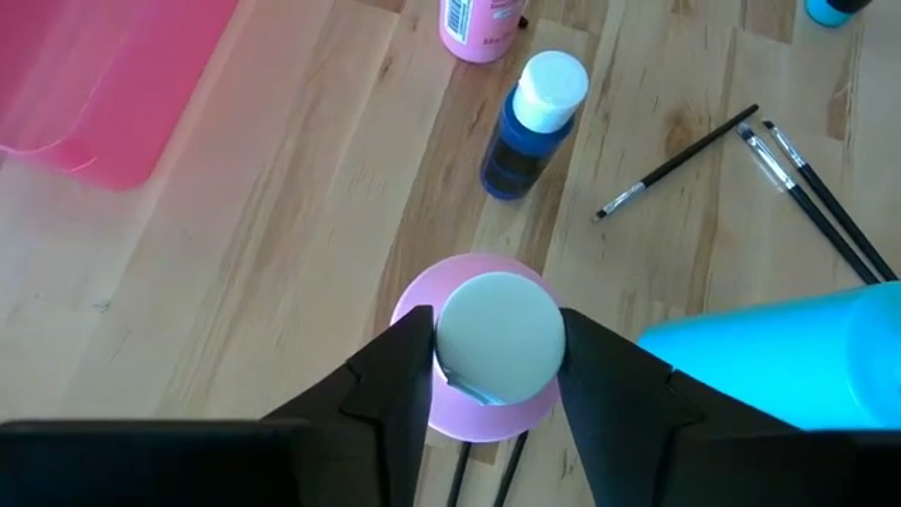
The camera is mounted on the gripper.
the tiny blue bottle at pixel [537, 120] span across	30 mm
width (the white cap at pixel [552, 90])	25 mm
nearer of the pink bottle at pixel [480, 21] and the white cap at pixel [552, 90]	the white cap
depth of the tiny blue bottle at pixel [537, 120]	192 mm
